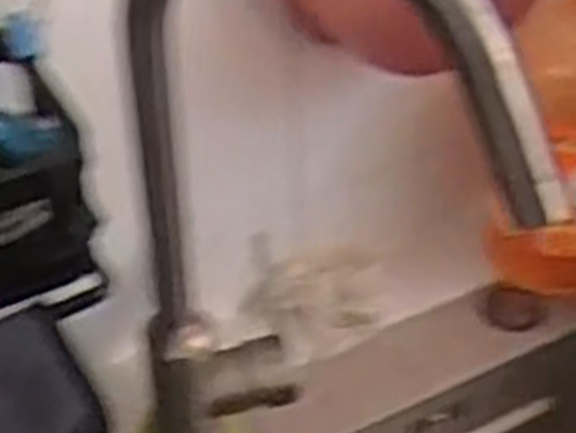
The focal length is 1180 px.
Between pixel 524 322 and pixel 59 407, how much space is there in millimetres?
399

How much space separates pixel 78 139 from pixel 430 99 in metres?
0.32

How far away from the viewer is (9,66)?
56.6cm

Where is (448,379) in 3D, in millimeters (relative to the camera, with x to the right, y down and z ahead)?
(103, 105, 767)

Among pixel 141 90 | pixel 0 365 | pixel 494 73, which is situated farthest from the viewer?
pixel 141 90

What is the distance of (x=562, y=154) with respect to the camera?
73.1cm

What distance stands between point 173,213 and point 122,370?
0.401 feet

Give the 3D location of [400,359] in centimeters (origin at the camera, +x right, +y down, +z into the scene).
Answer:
(7.3, 9.4, 77.7)

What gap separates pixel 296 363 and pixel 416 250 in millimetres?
224

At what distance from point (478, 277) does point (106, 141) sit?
0.51 metres

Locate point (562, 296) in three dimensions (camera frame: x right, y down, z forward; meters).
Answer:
(0.185, 0.055, 0.817)

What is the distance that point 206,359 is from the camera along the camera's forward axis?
25.52 inches

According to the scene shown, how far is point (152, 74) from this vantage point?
53.9 cm

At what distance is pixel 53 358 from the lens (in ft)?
1.59

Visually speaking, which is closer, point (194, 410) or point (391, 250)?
point (194, 410)

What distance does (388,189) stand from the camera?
2.860 feet

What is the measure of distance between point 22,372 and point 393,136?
1.278 feet

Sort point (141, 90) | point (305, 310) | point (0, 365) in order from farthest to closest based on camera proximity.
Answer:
1. point (305, 310)
2. point (141, 90)
3. point (0, 365)

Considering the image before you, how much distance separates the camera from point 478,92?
43.3 centimetres

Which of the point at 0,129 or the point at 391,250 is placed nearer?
the point at 0,129

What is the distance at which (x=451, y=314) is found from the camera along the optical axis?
81.0 cm

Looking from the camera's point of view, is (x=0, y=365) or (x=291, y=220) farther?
(x=291, y=220)

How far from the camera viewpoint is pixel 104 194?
1.914ft
